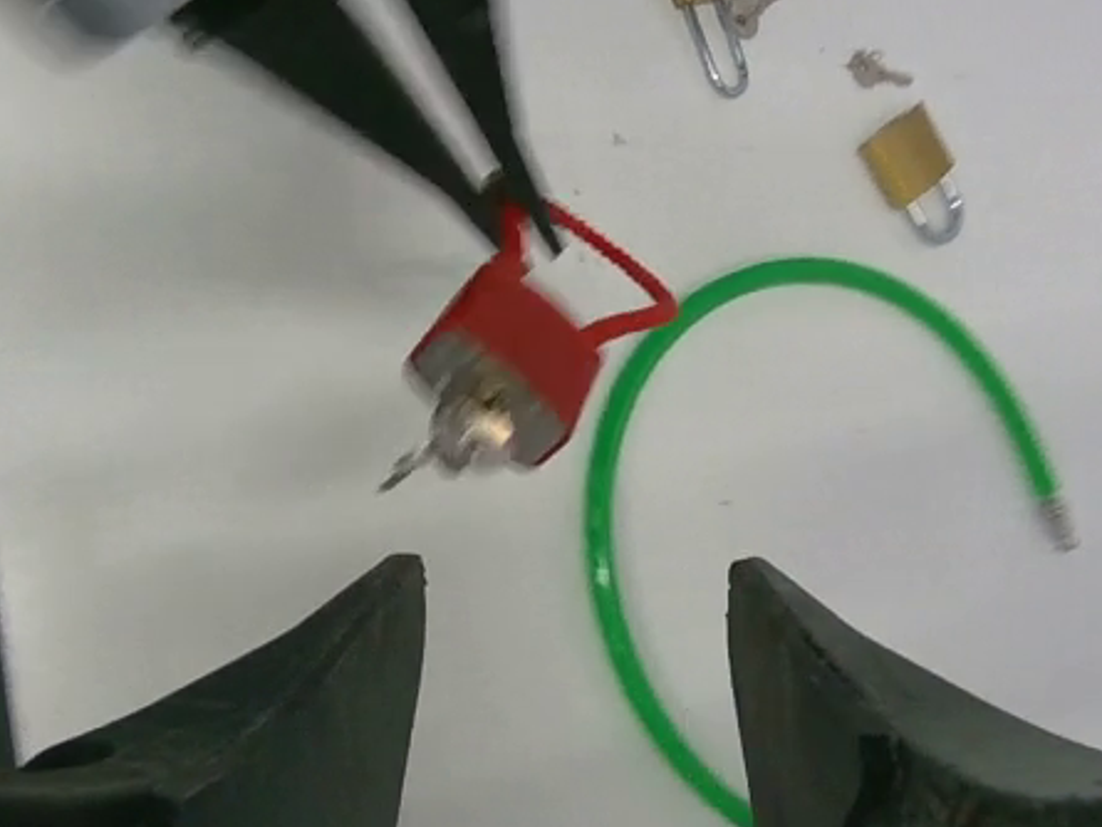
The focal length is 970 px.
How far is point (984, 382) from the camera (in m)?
0.535
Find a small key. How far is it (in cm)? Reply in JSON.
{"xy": [870, 73], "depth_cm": 51.7}
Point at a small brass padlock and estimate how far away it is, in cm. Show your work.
Position in the image: (907, 159)
Edge pixels: (888, 123), (952, 238)
Apparent span = √((952 − 888)² + (238 − 123)²) = 132 px
Physical span ≈ 7.3 cm
Distance from the camera = focal length × physical span ÷ apparent span = 970 × 7.3 ÷ 132 = 53.6 cm
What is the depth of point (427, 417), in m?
0.385
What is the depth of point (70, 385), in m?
0.328
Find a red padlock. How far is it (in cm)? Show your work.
Position in the image: (506, 365)
Edge pixels: (437, 321), (575, 421)
Apparent span = √((575 − 437)² + (421 − 321)²) = 170 px
Physical span ≈ 3.3 cm
Distance from the camera = focal length × physical span ÷ apparent span = 970 × 3.3 ÷ 170 = 18.8 cm
